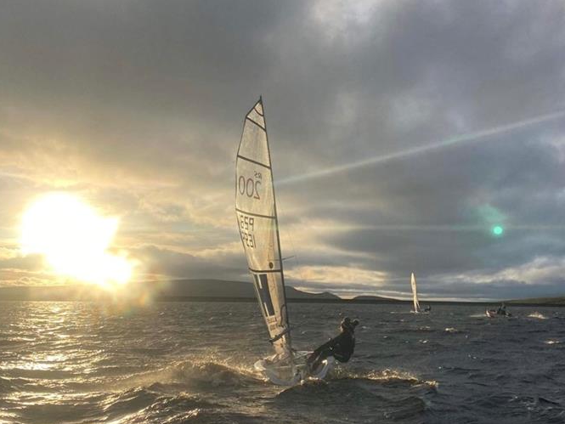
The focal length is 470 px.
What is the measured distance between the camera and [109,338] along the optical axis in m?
35.5

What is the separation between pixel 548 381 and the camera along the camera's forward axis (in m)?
20.2

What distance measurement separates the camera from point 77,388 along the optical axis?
654 inches

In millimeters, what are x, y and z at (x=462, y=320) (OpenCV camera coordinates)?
(28958, 17526, 76351)

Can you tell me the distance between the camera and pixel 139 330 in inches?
1708

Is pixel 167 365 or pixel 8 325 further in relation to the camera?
pixel 8 325

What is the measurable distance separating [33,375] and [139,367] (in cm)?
435

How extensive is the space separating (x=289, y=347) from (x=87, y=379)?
8.16m

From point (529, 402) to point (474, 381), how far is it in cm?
374

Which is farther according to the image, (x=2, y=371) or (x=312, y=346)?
(x=312, y=346)

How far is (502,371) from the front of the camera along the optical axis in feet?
73.0

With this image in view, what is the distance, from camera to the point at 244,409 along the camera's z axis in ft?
46.0

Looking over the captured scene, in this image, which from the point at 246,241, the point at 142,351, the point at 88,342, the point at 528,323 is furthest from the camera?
the point at 528,323

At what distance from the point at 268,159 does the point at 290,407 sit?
8.34m

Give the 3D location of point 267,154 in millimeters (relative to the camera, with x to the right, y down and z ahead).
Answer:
(-565, -2097, 16879)

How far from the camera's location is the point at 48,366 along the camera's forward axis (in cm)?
2128

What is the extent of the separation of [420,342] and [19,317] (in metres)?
66.9

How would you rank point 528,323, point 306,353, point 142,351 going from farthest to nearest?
point 528,323 → point 142,351 → point 306,353

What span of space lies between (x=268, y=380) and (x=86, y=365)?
9478 millimetres

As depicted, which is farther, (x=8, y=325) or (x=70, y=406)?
(x=8, y=325)

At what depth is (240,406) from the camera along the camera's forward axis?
14.3 meters

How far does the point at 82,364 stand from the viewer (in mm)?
22373

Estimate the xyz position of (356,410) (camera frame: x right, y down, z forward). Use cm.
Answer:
(221, 597, 1417)
